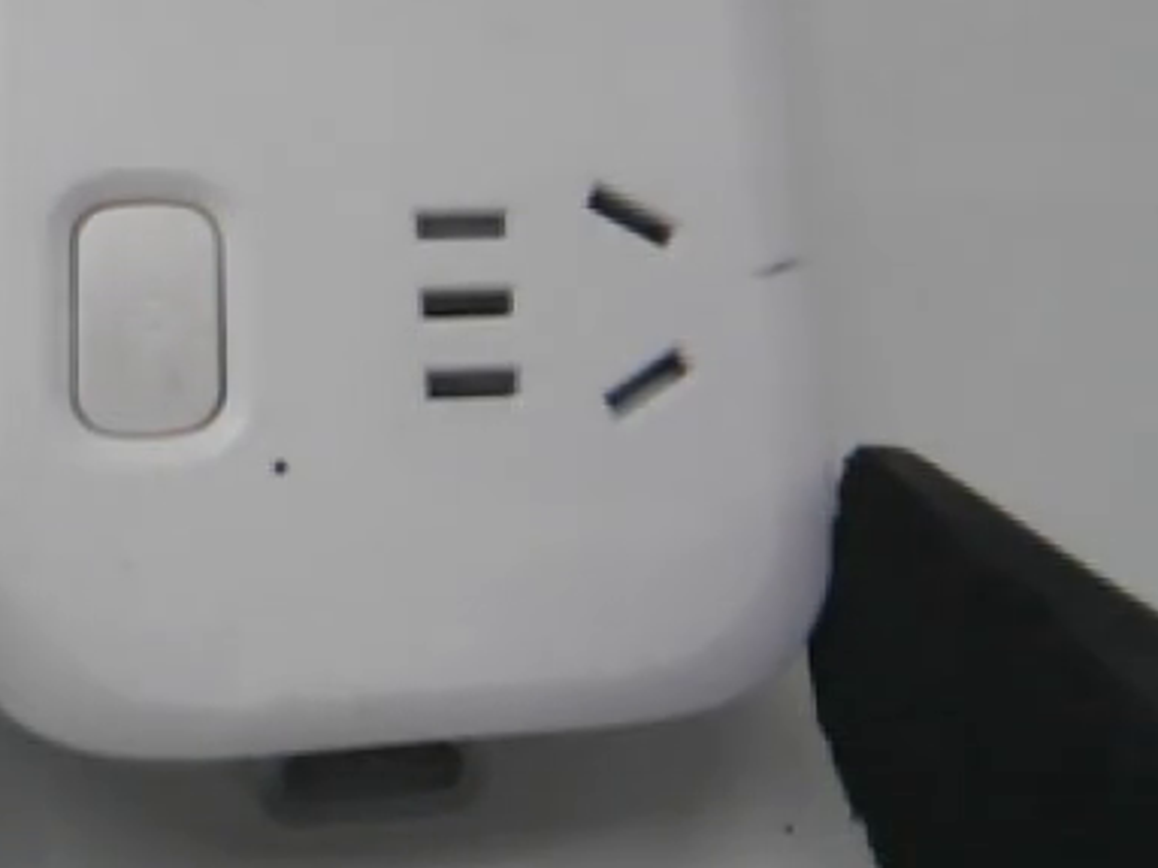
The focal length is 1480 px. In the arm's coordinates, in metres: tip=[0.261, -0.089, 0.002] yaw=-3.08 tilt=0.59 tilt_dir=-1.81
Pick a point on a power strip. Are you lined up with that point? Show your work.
Power strip: at (379, 400)
Spot straight below the gripper: (399, 617)
Error right in the image ≈ -0.004 m
Error up in the image ≈ 0.016 m
Image right, in the arm's axes = (cos(yaw), sin(yaw)) = (cos(-3.08), sin(-3.08)) = (-0.998, -0.062)
Image up, in the arm's axes = (-sin(yaw), cos(yaw)) = (0.062, -0.998)
Move = error right × image right + error up × image up = -0.004 × (-0.998, -0.062) + 0.016 × (0.062, -0.998) = (0.005, -0.016) m
Target = tip + move = (0.261, -0.089) + (0.005, -0.016) = (0.266, -0.105) m
Length of the move = √(0.005² + (-0.016)²) = 0.017 m
Lined up (within 0.02 m)? 0.017 < 0.02, so yes
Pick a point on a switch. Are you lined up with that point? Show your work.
Switch: at (146, 255)
Spot straight below the gripper: (399, 617)
Error right in the image ≈ -0.021 m
Error up in the image ≈ 0.027 m
Image right, in the arm's axes = (cos(yaw), sin(yaw)) = (cos(-3.08), sin(-3.08)) = (-0.998, -0.062)
Image up, in the arm's axes = (-sin(yaw), cos(yaw)) = (0.062, -0.998)
Move = error right × image right + error up × image up = -0.021 × (-0.998, -0.062) + 0.027 × (0.062, -0.998) = (0.023, -0.026) m
Target = tip + move = (0.261, -0.089) + (0.023, -0.026) = (0.284, -0.115) m
Length of the move = √(0.023² + (-0.026)²) = 0.035 m
Lined up (within 0.02 m)? 0.035 ≥ 0.02, so no
